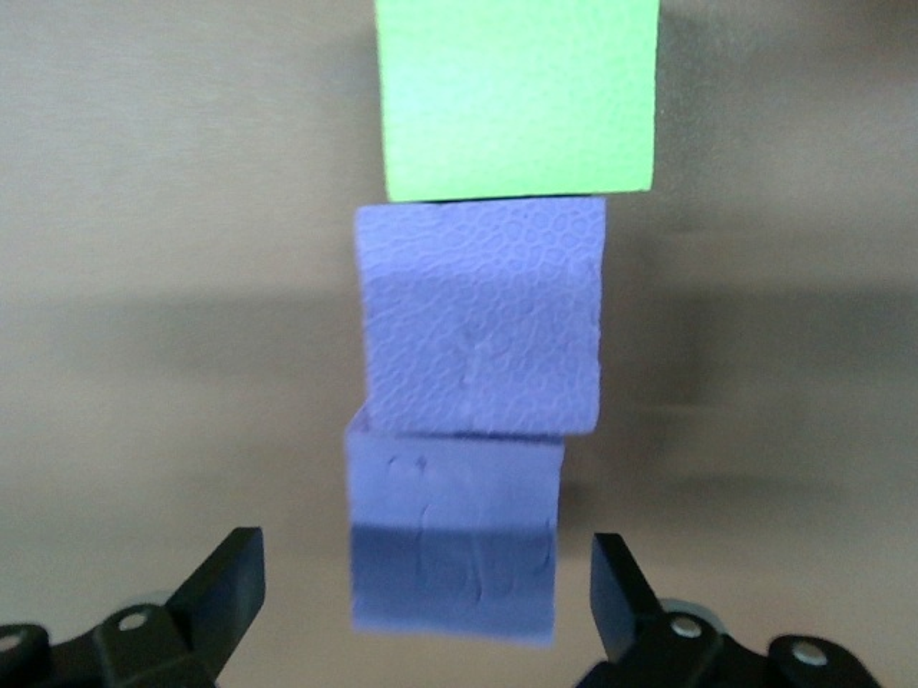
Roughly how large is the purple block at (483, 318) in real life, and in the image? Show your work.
True size ≈ 5.8 cm
Opposite edges: (364, 322), (598, 315)
Size in pixels = sqrt((598 - 364)^2 + (322 - 315)^2) = 234 px
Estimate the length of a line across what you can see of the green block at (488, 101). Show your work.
True size ≈ 6.1 cm
Opposite edges: (383, 101), (653, 101)
Size in pixels = 653 - 383 = 270 px
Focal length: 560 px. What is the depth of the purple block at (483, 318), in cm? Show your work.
Distance = focal length * true size / size in pixels = 560 * 5.8 / 234 = 13.9 cm
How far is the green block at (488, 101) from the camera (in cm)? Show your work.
Distance = focal length * true size / size in pixels = 560 * 6.1 / 270 = 12.7 cm
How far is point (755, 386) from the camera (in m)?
0.196
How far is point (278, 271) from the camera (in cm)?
19.7
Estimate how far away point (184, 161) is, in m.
0.190
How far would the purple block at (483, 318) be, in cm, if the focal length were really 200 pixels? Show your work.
Distance = focal length * true size / size in pixels = 200 * 5.8 / 234 = 5.0 cm
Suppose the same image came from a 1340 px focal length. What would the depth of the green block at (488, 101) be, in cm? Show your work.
Distance = focal length * true size / size in pixels = 1340 * 6.1 / 270 = 30.3 cm
